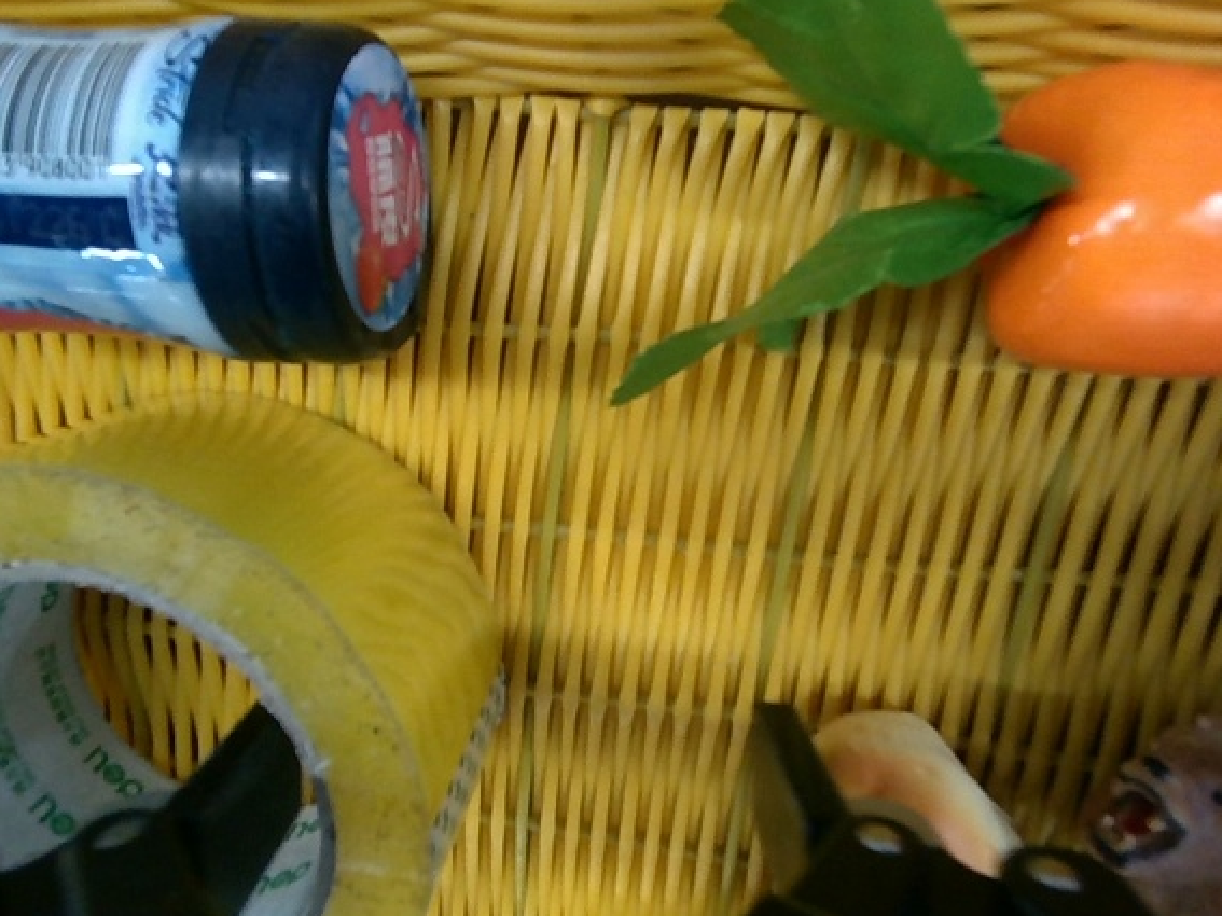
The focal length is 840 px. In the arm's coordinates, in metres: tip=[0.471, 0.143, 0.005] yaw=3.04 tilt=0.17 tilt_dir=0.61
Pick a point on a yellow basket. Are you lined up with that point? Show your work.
Yellow basket: pixel (893, 516)
Going straight down, the gripper lands at: (538, 715)
Offset right in the image ≈ 0.066 m
Offset up in the image ≈ 0.045 m
Image right, in the arm's axes = (cos(yaw), sin(yaw)) = (cos(3.04), sin(3.04)) = (-0.995, 0.101)
Image up, in the arm's axes = (-sin(yaw), cos(yaw)) = (-0.101, -0.995)
Move = offset right × image right + offset up × image up = 0.066 × (-0.995, 0.101) + 0.045 × (-0.101, -0.995) = (-0.070, -0.038) m
New position = tip + move = (0.471, 0.143) + (-0.070, -0.038) = (0.401, 0.105) m
Distance to move = √((-0.070)² + (-0.038)²) = 0.080 m
Lined up (within 0.02 m)? 0.080 ≥ 0.02, so no
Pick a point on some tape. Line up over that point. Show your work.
Tape: pixel (246, 518)
Going straight down, the gripper lands at: (538, 715)
Offset right in the image ≈ -0.034 m
Offset up in the image ≈ 0.056 m
Image right, in the arm's axes = (cos(yaw), sin(yaw)) = (cos(3.04), sin(3.04)) = (-0.995, 0.101)
Image up, in the arm's axes = (-sin(yaw), cos(yaw)) = (-0.101, -0.995)
Move = offset right × image right + offset up × image up = -0.034 × (-0.995, 0.101) + 0.056 × (-0.101, -0.995) = (0.028, -0.059) m
New position = tip + move = (0.471, 0.143) + (0.028, -0.059) = (0.499, 0.084) m
Distance to move = √(0.028² + (-0.059)²) = 0.065 m
Already lined up (within 0.02 m)? 0.065 ≥ 0.02, so no
